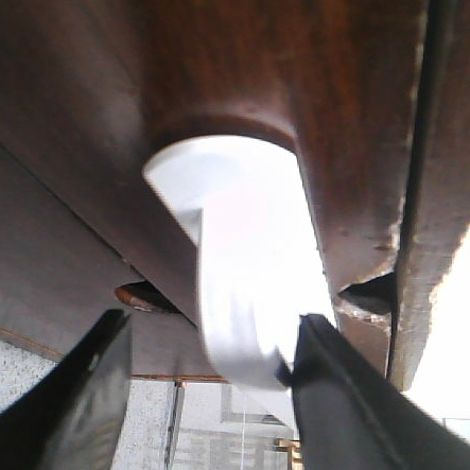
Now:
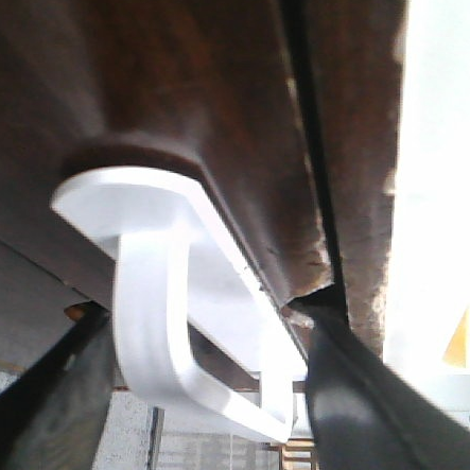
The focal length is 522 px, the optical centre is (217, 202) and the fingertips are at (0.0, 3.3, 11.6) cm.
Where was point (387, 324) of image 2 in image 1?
[434, 317]
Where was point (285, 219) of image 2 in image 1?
[368, 198]
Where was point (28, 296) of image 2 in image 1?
[83, 274]
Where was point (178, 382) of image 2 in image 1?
[260, 356]
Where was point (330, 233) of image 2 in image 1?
[408, 217]
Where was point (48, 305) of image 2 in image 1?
[100, 283]
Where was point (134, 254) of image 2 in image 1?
[211, 230]
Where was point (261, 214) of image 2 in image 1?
[344, 194]
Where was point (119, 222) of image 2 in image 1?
[204, 195]
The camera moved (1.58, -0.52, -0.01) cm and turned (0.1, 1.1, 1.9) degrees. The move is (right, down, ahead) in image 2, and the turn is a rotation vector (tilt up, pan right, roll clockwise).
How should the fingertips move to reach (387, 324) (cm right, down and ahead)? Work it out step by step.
Match in image 1: (434, 317)
Lens distortion: small
Corrected for the turn = (434, 317) rotated by (-0.1, -1.1, -1.9) degrees = (426, 310)
Shift in x = 426 - 387 = 39 px
Pixels from centre = 426 - 217 = 209 px
Depth = (focal length * move right - pixels from centre * move ahead) / shift = (522 * 1.58 - 209 * (-0.01)) / 39 = (824.76 - (-2.09)) / 39 = 826.85 / 39 = 21.2 cm
Right of the camera = (x - centre x) * depth / focal length = (387 - 217) * 21.2 / 522 = 6.9 cm
Down from the camera = (y - centre y) * depth / focal length = (324 - 202) * 21.2 / 522 = 5.0 cm
From the fingertips = (right, down, depth) - fingertips = (6.9, 5.0, 21.2) - (0.0, 3.3, 11.6) = (6.9, 1.7, 9.6) cm
Would the fingertips close on that exact spot? no
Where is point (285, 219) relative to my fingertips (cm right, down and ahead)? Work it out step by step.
Match in image 1: (368, 198)
Lens distortion: small
Corrected for the turn = (368, 198) rotated by (-0.1, -1.1, -1.9) degrees = (357, 194)
Shift in x = 357 - 285 = 72 px
Pixels from centre = 357 - 217 = 140 px
Depth = (focal length * move right - pixels from centre * move ahead) / shift = (522 * 1.58 - 140 * (-0.01)) / 72 = (824.76 - (-1.4)) / 72 = 826.16 / 72 = 11.5 cm
Right of the camera = (x - centre x) * depth / focal length = (285 - 217) * 11.5 / 522 = 1.5 cm
Down from the camera = (y - centre y) * depth / focal length = (219 - 202) * 11.5 / 522 = 0.4 cm
From the fingertips = (right, down, depth) - fingertips = (1.5, 0.4, 11.5) - (0.0, 3.3, 11.6) = (1.5, -2.9, -0.1) cm
Would the fingertips close on that exact spot? no
